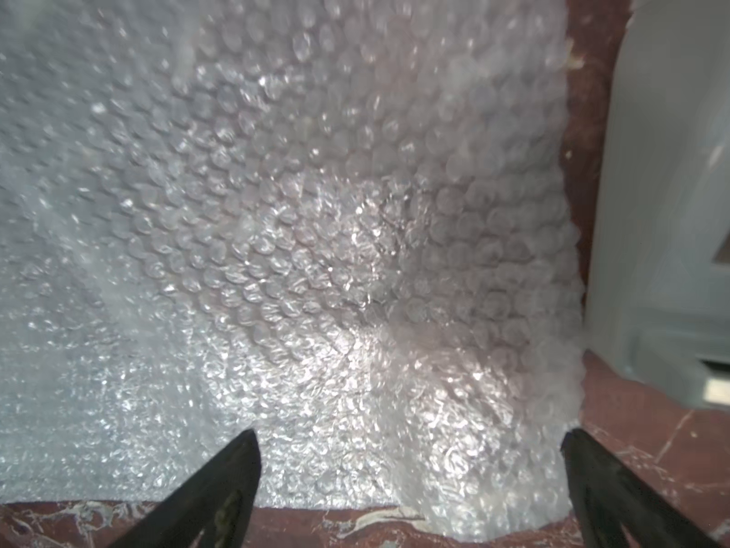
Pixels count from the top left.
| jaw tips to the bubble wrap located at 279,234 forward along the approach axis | 7 cm |
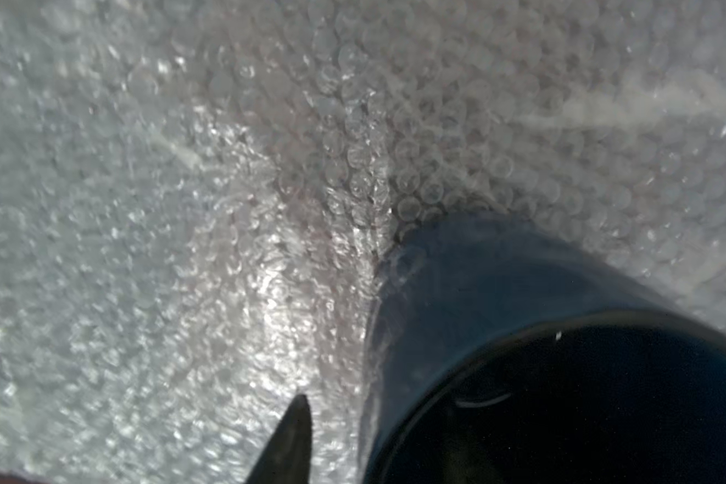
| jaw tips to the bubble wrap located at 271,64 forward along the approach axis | 8 cm |
